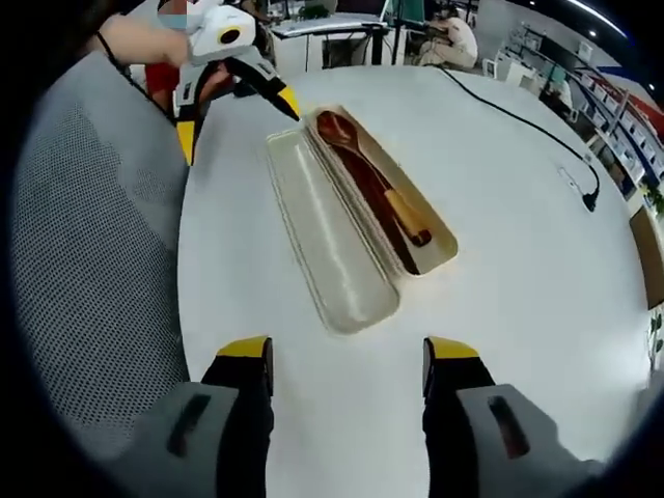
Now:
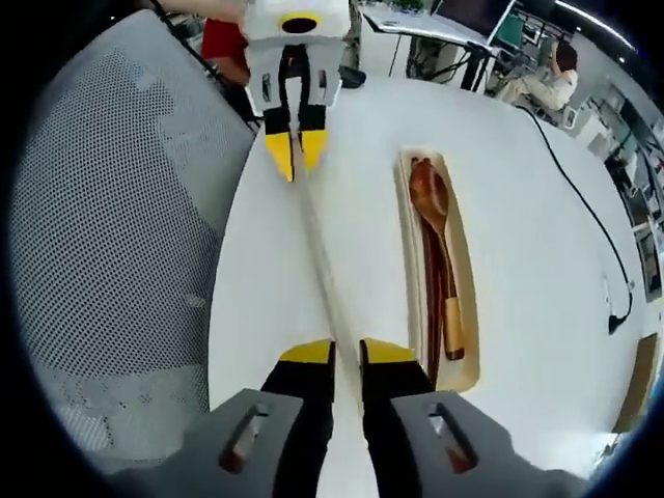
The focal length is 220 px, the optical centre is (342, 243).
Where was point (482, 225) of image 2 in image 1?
[399, 141]
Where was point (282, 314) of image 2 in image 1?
[240, 267]
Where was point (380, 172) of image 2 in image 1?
[295, 138]
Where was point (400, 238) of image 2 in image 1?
[326, 171]
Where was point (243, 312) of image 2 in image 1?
[206, 283]
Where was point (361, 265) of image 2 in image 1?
[297, 201]
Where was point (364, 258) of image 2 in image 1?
[299, 196]
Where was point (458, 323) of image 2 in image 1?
[406, 209]
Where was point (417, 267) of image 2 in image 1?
[347, 182]
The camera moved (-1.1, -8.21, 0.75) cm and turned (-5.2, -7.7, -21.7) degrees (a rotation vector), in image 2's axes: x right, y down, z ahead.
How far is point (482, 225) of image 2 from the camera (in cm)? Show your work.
Same point in image 1: (399, 141)
Lens distortion: too large to triangulate
Estimated depth ~ 20.3 cm
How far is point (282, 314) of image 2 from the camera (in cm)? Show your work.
Same point in image 1: (240, 267)
Lens distortion: too large to triangulate
Estimated depth ~ 16.9 cm
